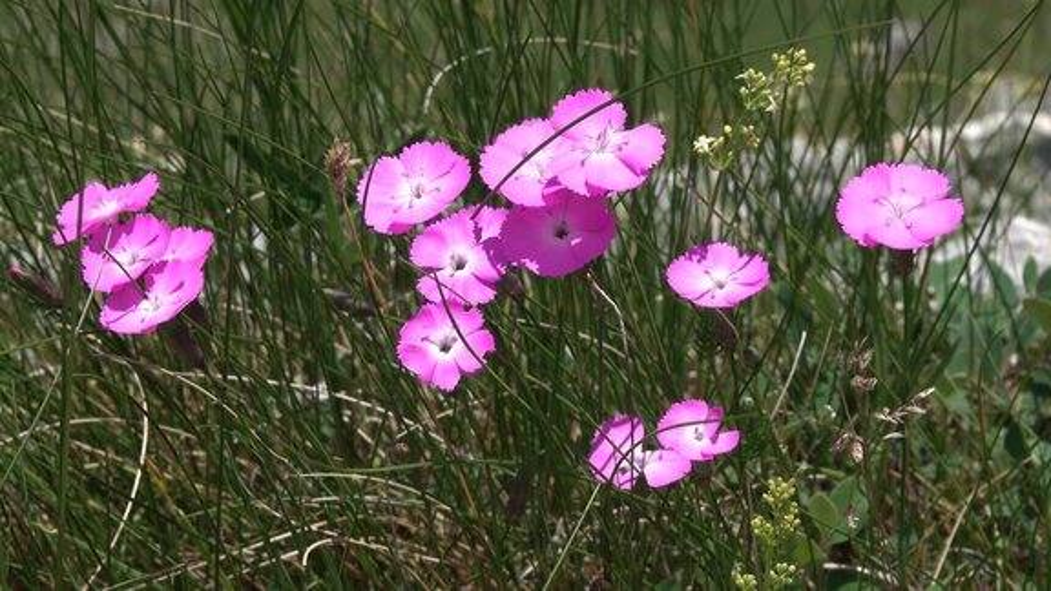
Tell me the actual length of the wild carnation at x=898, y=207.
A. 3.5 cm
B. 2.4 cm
B
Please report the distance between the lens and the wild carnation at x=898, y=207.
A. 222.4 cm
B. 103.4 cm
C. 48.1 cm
C
